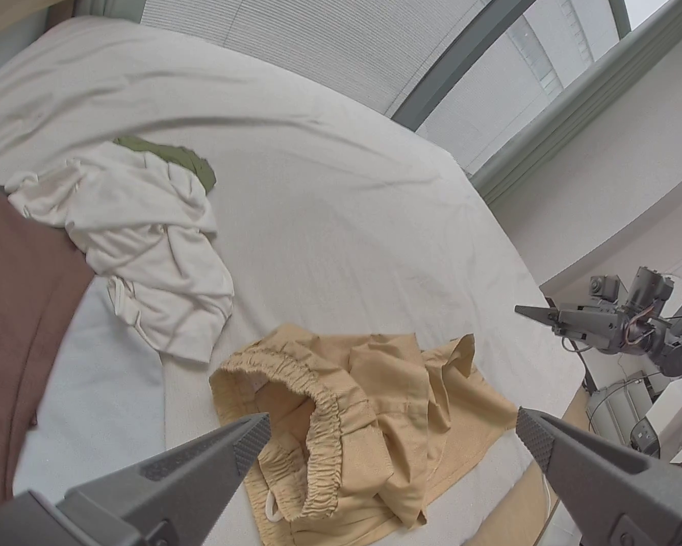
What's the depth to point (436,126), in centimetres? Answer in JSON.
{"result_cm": 136.2}
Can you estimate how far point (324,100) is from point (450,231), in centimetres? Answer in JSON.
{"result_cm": 66.1}
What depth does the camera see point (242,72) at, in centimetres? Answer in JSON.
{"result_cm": 69.7}
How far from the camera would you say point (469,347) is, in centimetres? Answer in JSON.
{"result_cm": 37.7}
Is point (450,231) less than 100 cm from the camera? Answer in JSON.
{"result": true}
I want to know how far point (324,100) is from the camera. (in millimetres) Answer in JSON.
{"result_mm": 885}
